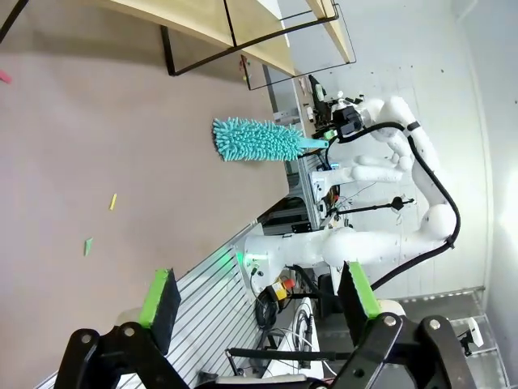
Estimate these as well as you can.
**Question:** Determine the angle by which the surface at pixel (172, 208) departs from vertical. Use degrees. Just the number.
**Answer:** 90

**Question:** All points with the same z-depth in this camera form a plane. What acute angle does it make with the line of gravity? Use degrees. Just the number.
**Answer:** 25

